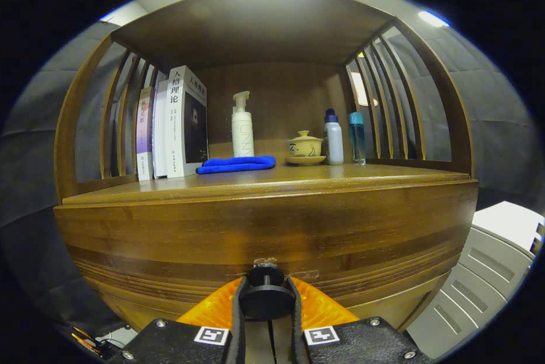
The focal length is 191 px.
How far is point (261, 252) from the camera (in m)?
0.14
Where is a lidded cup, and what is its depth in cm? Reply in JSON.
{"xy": [305, 146], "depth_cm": 35.7}
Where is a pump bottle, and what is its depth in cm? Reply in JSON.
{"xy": [242, 125], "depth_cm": 35.6}
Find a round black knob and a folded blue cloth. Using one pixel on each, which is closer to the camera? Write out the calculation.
Round black knob: pixel (267, 300), depth ≈ 10.7 cm
Folded blue cloth: pixel (236, 164), depth ≈ 33.6 cm
Comparison: 10.7 < 33.6
Closer to the camera: round black knob
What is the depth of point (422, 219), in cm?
13.7
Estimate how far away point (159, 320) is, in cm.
6.5
